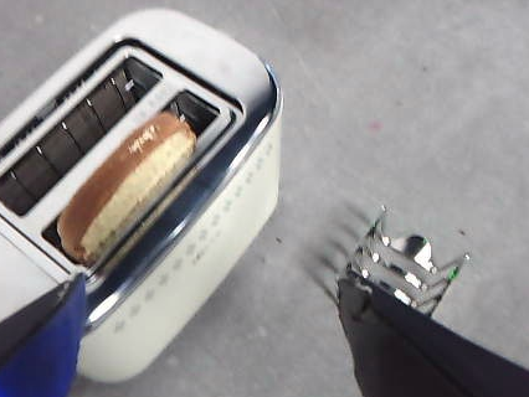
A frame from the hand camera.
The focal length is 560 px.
The lateral offset of the toaster at x=179, y=288 from the gripper fingertips is 1.0 in left.
The fingertips would draw level with the rack at x=405, y=266 after a forward move of 13.0 in.
In the gripper's forward direction, the gap from the tips to the toaster at x=179, y=288 measures 9.3 in.
Compared with the fingertips, the rack at x=405, y=266 sits off to the side by 6.7 in right.
